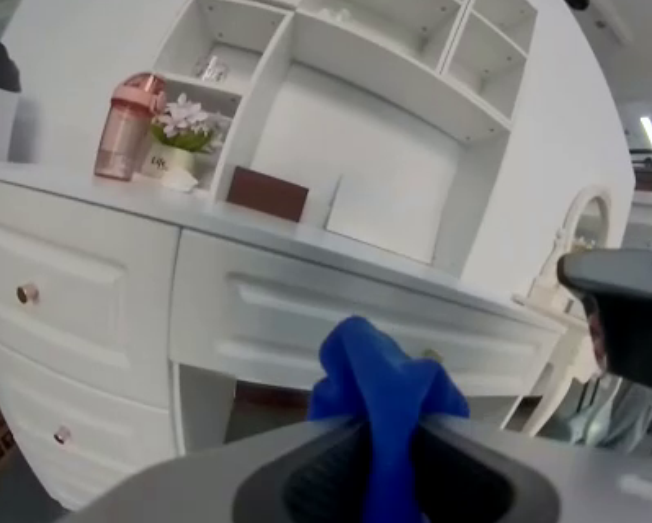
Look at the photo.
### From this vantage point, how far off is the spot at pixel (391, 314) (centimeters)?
Approximately 27.0 cm

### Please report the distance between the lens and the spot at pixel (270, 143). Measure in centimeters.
Approximately 78.4 cm

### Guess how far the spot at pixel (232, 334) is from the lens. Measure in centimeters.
Approximately 25.6 cm

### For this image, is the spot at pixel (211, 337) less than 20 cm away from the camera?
No

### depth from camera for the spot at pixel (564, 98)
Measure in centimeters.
Approximately 83.0 cm

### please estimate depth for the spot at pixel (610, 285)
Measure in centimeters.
Approximately 9.2 cm

